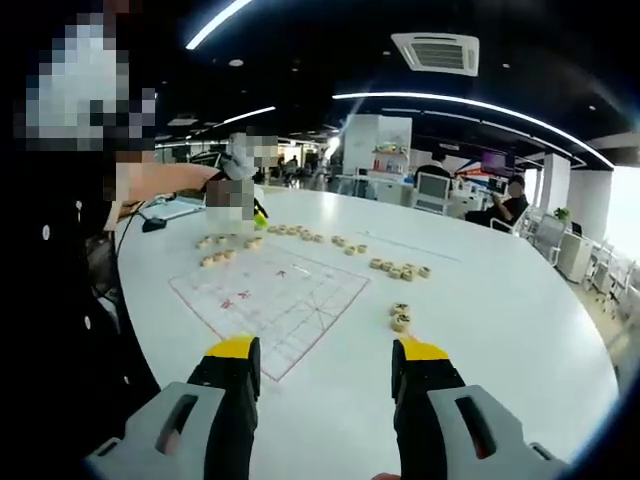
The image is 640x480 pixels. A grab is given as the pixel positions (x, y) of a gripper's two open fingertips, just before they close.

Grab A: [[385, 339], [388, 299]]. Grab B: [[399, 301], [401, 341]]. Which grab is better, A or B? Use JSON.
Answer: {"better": "B", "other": "slips"}

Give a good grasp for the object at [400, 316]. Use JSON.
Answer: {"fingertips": [[384, 317], [415, 320]]}

